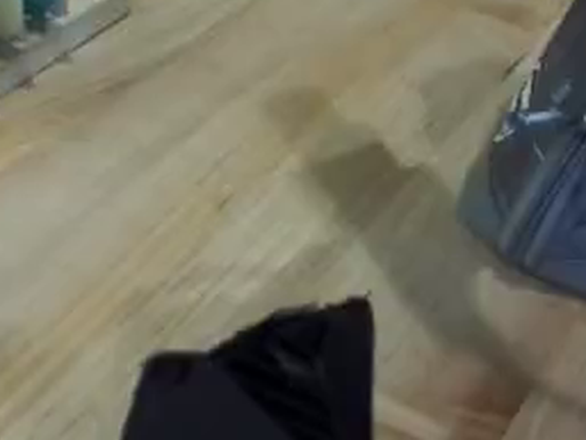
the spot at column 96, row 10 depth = 41.5 cm.
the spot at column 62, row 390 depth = 28.7 cm.
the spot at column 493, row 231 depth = 31.9 cm.
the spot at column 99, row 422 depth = 28.0 cm.
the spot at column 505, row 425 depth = 28.3 cm.
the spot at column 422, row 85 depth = 41.2 cm.
